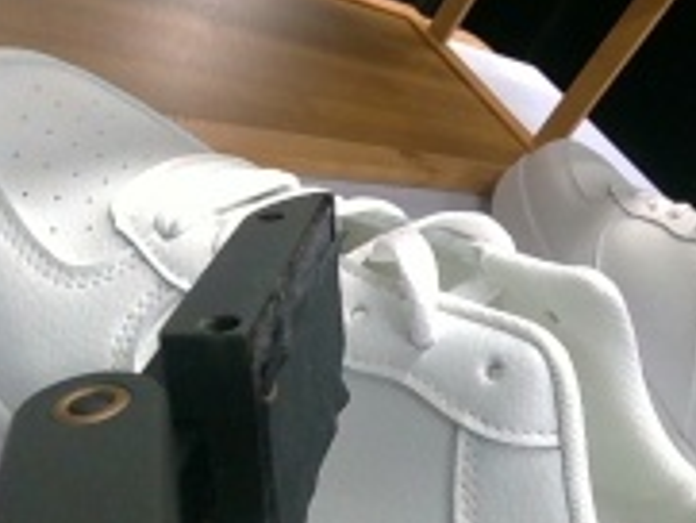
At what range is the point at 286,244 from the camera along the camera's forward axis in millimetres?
96

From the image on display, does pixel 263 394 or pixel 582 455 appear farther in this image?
pixel 582 455

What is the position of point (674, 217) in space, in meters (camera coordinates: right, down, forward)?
(0.144, -0.020, 0.352)

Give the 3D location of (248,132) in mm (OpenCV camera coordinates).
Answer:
(-42, -57, 380)

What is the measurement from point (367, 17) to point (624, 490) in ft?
1.613

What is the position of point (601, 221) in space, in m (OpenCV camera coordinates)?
(0.116, -0.019, 0.369)

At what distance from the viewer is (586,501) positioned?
5.84 inches

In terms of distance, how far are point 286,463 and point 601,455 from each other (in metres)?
0.100

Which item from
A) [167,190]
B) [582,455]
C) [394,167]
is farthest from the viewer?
[394,167]

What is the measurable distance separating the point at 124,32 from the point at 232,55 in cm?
5.8

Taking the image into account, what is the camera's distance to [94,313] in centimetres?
18.4

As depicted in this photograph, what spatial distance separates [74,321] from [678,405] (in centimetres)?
23.0

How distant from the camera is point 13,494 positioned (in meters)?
0.065

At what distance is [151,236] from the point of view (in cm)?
19.5

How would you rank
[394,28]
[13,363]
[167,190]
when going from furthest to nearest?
[394,28]
[167,190]
[13,363]

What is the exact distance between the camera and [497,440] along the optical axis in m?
0.152

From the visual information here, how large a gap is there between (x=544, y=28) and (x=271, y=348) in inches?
64.79

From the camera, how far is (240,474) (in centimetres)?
8.1

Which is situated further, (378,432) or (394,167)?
(394,167)

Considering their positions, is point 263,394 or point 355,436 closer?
point 263,394

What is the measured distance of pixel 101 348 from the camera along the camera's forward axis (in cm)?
18.1

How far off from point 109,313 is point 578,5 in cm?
153.8

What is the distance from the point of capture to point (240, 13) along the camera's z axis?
48.7 cm
